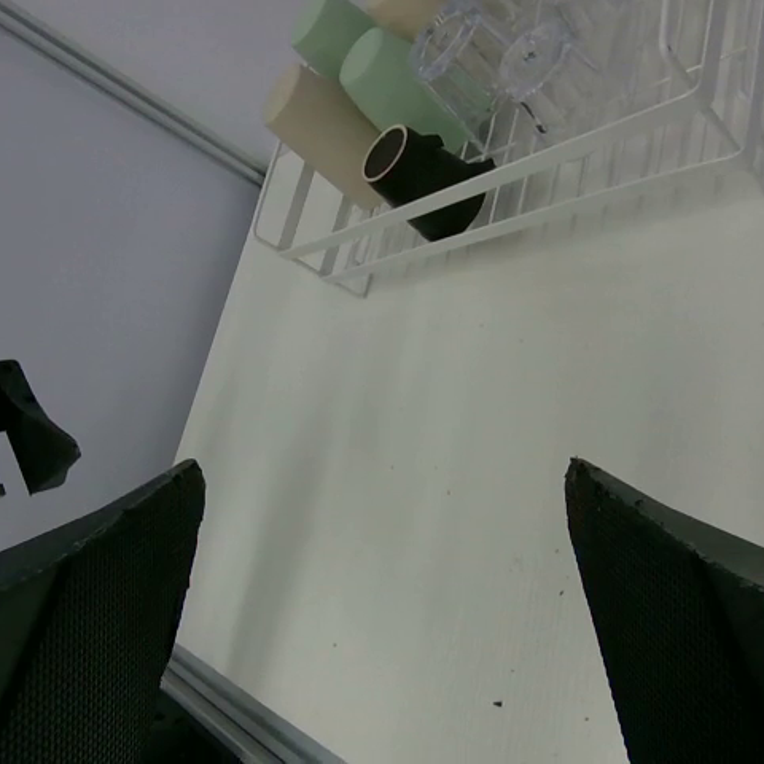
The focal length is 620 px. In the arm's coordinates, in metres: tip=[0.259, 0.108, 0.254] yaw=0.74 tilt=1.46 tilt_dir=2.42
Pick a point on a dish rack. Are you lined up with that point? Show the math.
Dish rack: pixel (696, 110)
Spot straight below the gripper: (759, 609)
Offset right in the image ≈ 0.069 m, after correcting for the viewing angle (in raw pixels, the point is left of the landing spot)
Offset up in the image ≈ 0.227 m
Image right, in the arm's axes = (cos(yaw), sin(yaw)) = (cos(0.74), sin(0.74)) = (0.738, 0.674)
Image up, in the arm's axes = (-sin(yaw), cos(yaw)) = (-0.674, 0.738)
Move = offset right × image right + offset up × image up = 0.069 × (0.738, 0.674) + 0.227 × (-0.674, 0.738) = (-0.102, 0.214) m
Target = tip + move = (0.259, 0.108) + (-0.102, 0.214) = (0.157, 0.322) m
Distance to move = √((-0.102)² + 0.214²) = 0.237 m
Lined up (within 0.02 m)? 0.237 ≥ 0.02, so no
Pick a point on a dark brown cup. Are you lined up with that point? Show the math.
Dark brown cup: pixel (409, 166)
Spot straight below the gripper: (759, 609)
Offset right in the image ≈ -0.108 m
Offset up in the image ≈ 0.315 m
Image right, in the arm's axes = (cos(yaw), sin(yaw)) = (cos(0.74), sin(0.74)) = (0.738, 0.674)
Image up, in the arm's axes = (-sin(yaw), cos(yaw)) = (-0.674, 0.738)
Move = offset right × image right + offset up × image up = -0.108 × (0.738, 0.674) + 0.315 × (-0.674, 0.738) = (-0.292, 0.160) m
Target = tip + move = (0.259, 0.108) + (-0.292, 0.160) = (-0.033, 0.268) m
Distance to move = √((-0.292)² + 0.160²) = 0.333 m
Lined up (within 0.02 m)? 0.333 ≥ 0.02, so no
